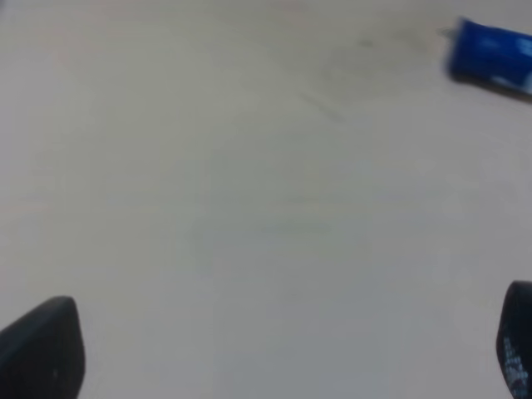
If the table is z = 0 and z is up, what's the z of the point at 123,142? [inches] roughly 0.0 inches
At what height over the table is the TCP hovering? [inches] roughly 8.7 inches
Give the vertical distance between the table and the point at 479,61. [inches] roughly 1.1 inches
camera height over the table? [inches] roughly 13.5 inches
